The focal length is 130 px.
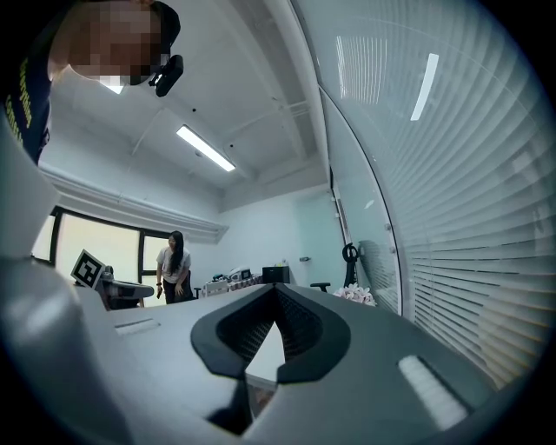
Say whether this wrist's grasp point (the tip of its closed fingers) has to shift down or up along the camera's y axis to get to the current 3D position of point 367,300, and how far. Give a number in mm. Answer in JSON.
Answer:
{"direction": "down", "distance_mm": 279}

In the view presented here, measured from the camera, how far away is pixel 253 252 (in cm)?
309.0

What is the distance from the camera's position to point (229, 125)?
6.947 ft

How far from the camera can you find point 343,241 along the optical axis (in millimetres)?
2377

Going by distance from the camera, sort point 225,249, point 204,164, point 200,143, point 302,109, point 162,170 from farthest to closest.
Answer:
point 225,249 > point 204,164 > point 162,170 > point 302,109 > point 200,143

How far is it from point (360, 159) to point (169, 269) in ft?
8.495

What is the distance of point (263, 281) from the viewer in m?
2.389

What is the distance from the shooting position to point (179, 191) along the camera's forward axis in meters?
2.721

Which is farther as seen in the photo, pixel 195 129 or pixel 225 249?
pixel 225 249

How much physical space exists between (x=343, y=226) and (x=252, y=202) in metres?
2.328

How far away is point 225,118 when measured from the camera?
196.2 cm

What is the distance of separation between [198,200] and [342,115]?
11.926 ft

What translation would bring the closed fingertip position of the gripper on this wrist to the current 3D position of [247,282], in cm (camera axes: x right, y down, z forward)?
(-52.1, 102.2, 200.0)

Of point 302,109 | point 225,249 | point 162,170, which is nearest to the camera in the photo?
point 302,109

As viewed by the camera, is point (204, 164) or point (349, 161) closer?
point (349, 161)

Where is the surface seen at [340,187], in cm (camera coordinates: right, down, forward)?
(78.0, -40.4, 148.8)

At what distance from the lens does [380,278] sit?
2.194 feet

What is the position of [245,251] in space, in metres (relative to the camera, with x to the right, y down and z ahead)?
(-0.809, 0.793, 3.175)

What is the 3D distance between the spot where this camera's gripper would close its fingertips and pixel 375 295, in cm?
108.5

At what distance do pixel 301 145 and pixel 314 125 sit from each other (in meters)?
0.681

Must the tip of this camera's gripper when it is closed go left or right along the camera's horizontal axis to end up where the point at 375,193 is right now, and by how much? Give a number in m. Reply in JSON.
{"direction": "right", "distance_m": 0.508}

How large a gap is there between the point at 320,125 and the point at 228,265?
3.607 meters

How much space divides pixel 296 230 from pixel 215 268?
254.2cm

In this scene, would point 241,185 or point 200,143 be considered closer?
point 200,143

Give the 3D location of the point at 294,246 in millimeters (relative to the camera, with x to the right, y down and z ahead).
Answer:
(370, 562, 2736)

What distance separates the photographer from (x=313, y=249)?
8.440ft

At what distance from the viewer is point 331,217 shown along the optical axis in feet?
8.418
